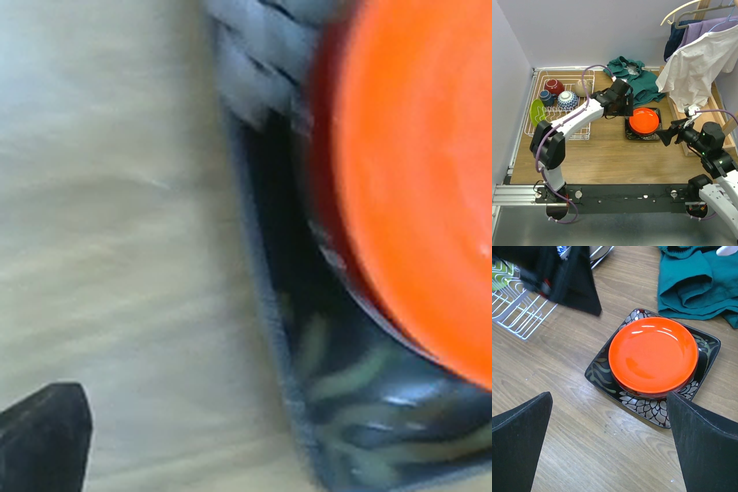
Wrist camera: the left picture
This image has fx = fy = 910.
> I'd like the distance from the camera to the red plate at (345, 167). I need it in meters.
~0.22 meters
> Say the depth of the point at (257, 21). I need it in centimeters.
~24 centimeters
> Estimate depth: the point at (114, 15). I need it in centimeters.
~26 centimeters
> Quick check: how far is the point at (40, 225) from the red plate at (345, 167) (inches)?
~4 inches
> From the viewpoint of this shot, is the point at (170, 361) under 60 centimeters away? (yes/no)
yes
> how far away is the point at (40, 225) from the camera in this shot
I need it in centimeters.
~27 centimeters
